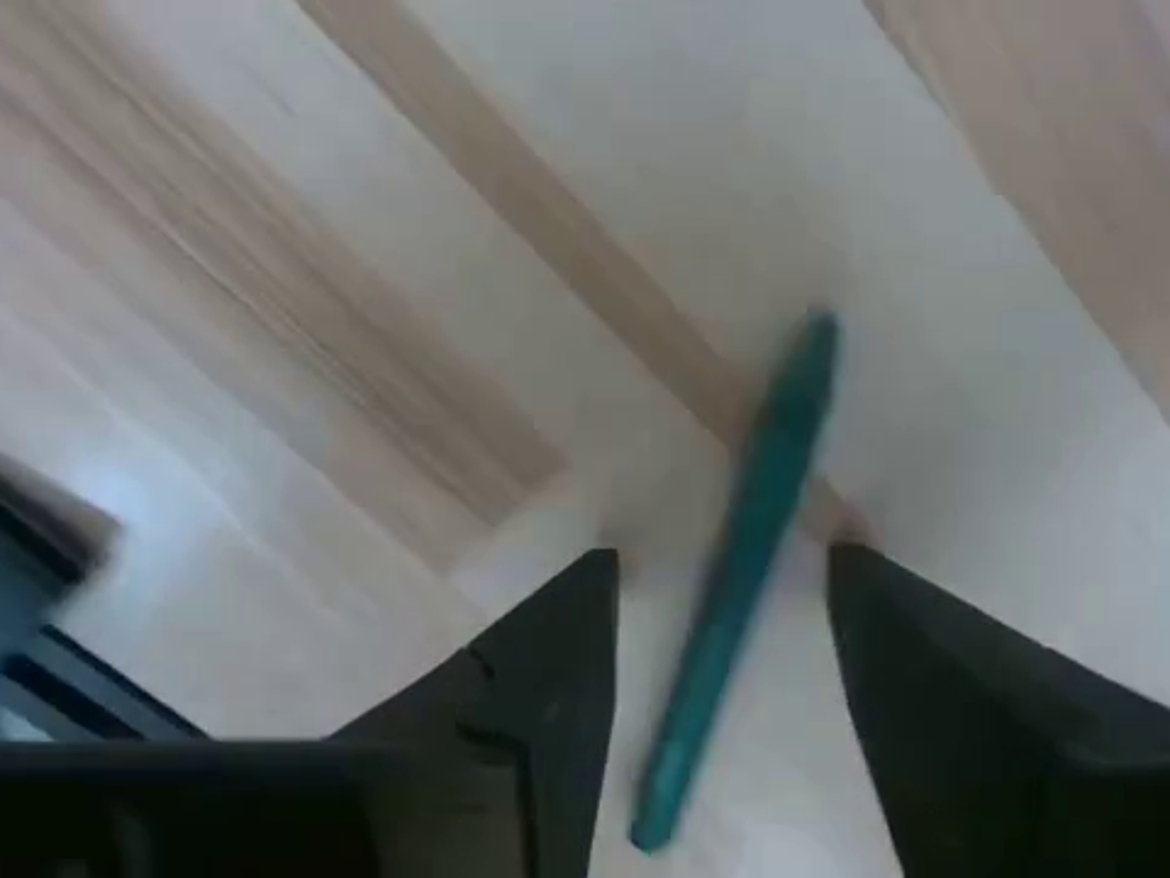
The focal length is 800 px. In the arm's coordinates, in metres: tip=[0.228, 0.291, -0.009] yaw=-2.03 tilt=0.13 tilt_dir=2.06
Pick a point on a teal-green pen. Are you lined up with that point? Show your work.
Teal-green pen: pixel (742, 574)
Where the gripper would land: (729, 572)
Gap right in the image ≈ 0.001 m
Gap up in the image ≈ 0.000 m
Image right, in the arm's axes = (cos(yaw), sin(yaw)) = (cos(-2.03), sin(-2.03)) = (-0.443, -0.896)
Image up, in the arm's axes = (-sin(yaw), cos(yaw)) = (0.896, -0.443)
Move = gap right · image right + gap up · image up = 0.001 · (-0.443, -0.896) + 0.000 · (0.896, -0.443) = (0.000, -0.001) m
Target = tip + move = (0.228, 0.291) + (0.000, -0.001) = (0.228, 0.290) m
Length of the move = √(0.000² + (-0.001)²) = 0.001 m
Lined up (within 0.02 m)? 0.001 < 0.02, so yes
